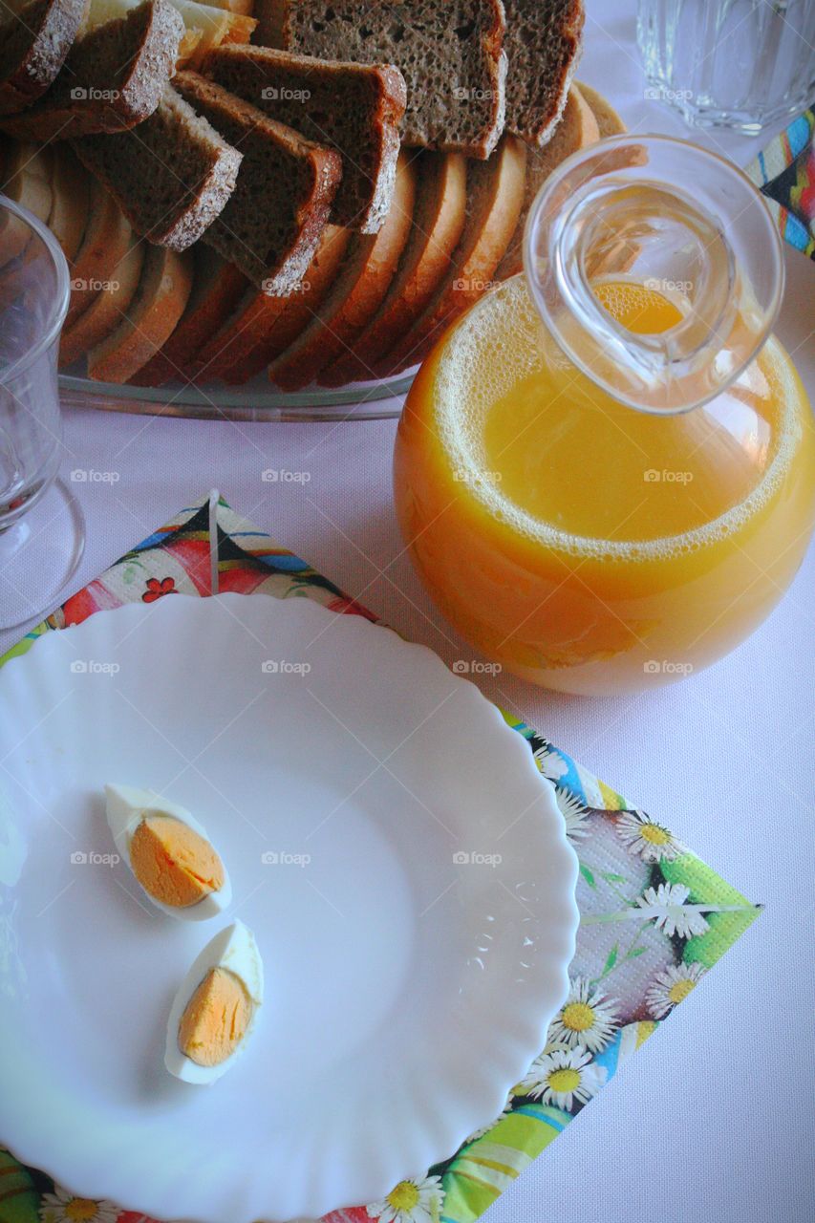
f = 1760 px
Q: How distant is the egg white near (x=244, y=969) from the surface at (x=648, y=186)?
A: about 283 mm
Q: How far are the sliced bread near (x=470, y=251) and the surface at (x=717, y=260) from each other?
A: about 149 mm
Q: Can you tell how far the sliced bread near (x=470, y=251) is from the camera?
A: about 687 mm
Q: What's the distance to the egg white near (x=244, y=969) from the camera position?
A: about 564 mm
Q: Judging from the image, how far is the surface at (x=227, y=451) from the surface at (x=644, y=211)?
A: about 217 mm
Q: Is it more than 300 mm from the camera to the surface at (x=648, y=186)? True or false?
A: true
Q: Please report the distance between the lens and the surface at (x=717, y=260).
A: about 561 mm
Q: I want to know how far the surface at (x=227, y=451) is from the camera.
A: about 722 mm
